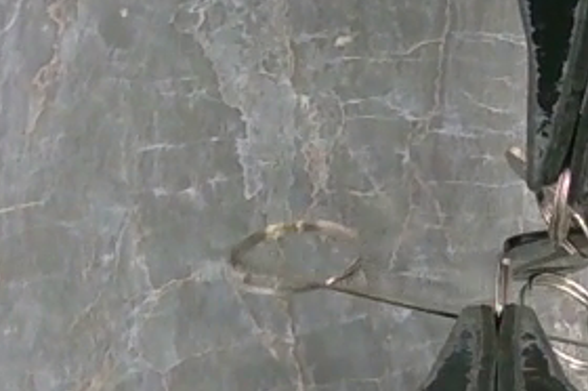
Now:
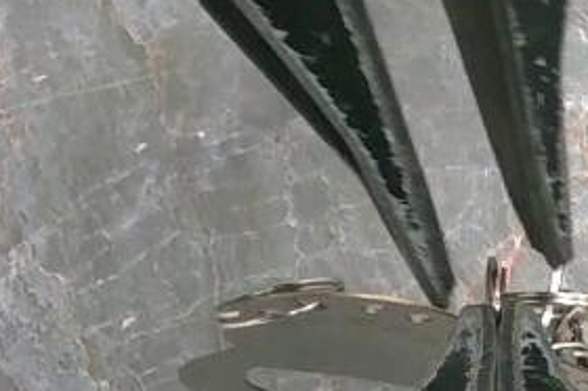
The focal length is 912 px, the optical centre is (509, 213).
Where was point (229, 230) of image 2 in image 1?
out of view
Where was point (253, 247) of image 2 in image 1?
out of view
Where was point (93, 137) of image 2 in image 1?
out of view
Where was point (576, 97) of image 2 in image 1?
out of view
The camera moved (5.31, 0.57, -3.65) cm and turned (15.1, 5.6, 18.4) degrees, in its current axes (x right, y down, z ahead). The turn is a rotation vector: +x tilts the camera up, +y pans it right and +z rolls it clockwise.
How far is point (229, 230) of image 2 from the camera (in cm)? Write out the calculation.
Match in image 1: out of view, so can't triangulate
Depth by eye ≈ 34.6 cm
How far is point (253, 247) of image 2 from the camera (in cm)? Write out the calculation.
Match in image 1: out of view, so can't triangulate
Depth by eye ≈ 34.4 cm
